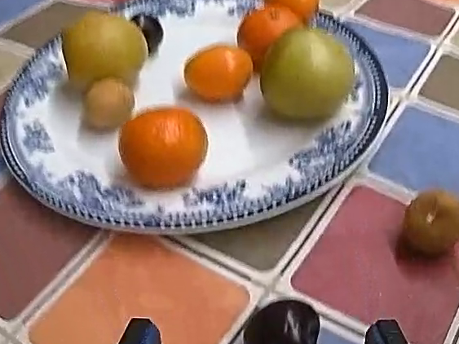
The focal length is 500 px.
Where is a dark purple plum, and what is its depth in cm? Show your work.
Position in the image: (281, 337)
Opposite edges: (243, 336), (318, 336)
Size in pixels = 318 - 243 = 75 px
Actual size ≈ 2.6 cm
Depth = focal length · actual size / size in pixels = 500 · 2.6 / 75 = 17.3 cm
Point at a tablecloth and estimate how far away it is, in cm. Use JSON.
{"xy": [139, 295], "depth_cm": 19.6}
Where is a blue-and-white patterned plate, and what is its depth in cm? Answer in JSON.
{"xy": [318, 156], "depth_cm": 23.2}
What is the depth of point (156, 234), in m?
0.21
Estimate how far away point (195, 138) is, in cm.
21.5
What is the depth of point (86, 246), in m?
0.21
